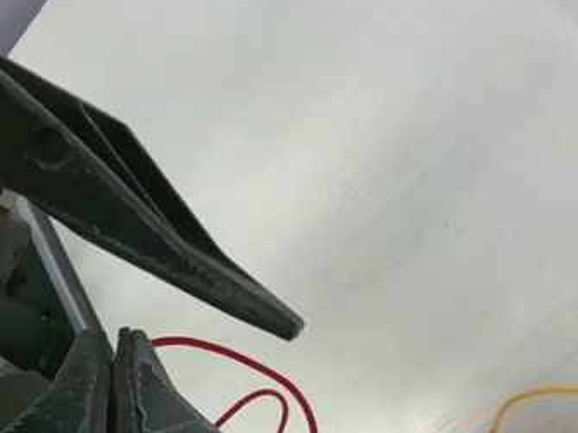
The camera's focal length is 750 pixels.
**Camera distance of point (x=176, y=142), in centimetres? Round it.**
It's roughly 50 centimetres from the lens.

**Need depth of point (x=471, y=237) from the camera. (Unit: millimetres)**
Point (x=471, y=237) sits about 371 millimetres away.

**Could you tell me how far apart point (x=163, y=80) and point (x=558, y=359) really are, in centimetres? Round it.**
It comes to 31 centimetres.

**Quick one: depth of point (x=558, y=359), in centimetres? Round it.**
Somewhere near 33 centimetres.

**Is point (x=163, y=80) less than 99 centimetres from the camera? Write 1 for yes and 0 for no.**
1

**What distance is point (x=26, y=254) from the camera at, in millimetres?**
Approximately 537 millimetres.

